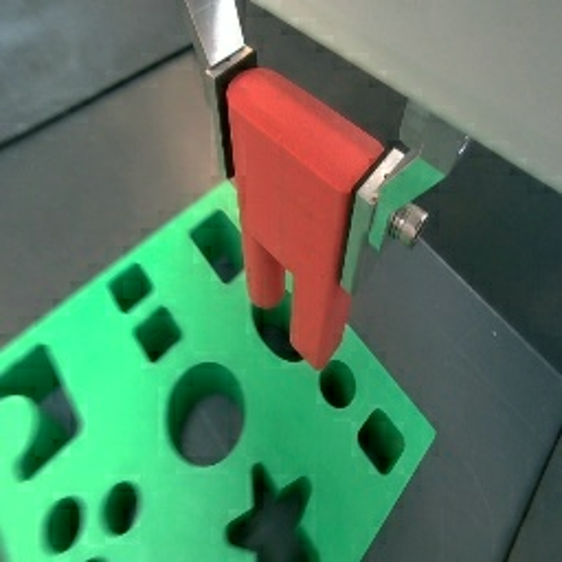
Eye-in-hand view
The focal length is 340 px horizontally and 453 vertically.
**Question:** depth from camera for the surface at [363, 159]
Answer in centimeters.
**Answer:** 10.8

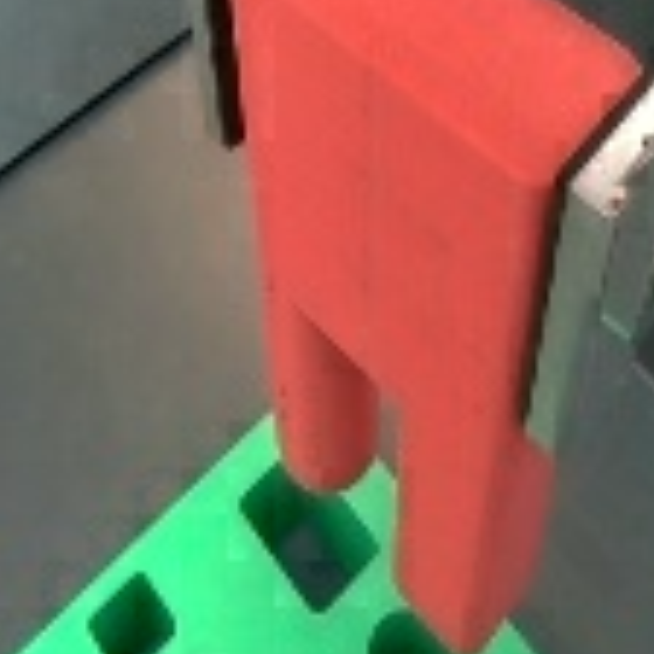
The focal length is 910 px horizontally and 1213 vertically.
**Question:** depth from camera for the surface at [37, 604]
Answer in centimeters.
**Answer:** 41.4

